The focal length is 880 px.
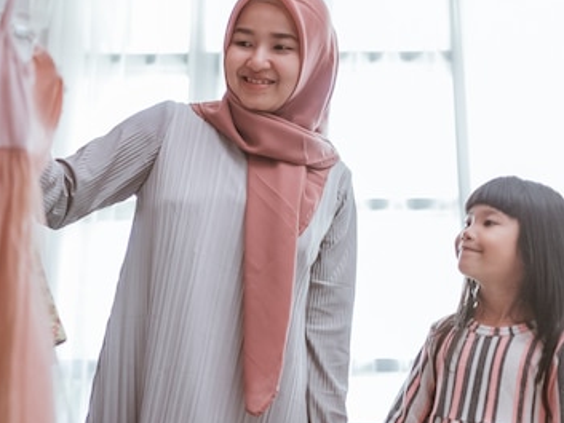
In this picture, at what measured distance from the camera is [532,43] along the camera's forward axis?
10.5 feet

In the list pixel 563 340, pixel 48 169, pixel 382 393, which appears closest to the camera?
pixel 48 169

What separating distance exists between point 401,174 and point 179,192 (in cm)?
189

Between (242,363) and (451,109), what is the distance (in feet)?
6.93

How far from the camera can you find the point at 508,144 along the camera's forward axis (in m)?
3.07

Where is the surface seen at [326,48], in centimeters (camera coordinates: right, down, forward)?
(7, -27, 145)

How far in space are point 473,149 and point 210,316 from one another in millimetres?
2045

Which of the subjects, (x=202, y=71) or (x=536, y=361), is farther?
(x=202, y=71)

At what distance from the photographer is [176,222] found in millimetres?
1250

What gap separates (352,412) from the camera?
114 inches

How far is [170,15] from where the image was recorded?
10.7ft

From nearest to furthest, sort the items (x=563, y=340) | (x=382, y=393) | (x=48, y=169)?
1. (x=48, y=169)
2. (x=563, y=340)
3. (x=382, y=393)

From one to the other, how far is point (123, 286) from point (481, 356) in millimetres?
607

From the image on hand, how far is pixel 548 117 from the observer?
10.2ft

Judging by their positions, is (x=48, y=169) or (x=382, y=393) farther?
(x=382, y=393)

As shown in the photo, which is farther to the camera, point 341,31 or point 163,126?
point 341,31

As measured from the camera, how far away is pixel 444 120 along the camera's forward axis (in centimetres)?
314

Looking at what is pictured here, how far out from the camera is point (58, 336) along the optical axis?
4.65 feet

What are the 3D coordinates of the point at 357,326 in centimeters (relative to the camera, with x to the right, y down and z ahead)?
(25, 39, 294)

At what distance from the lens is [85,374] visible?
2.93 meters

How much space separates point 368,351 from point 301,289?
5.39 feet

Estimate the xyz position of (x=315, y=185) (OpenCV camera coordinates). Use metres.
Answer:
(0.05, -0.04, 1.38)

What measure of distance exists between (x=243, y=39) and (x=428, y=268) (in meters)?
1.73
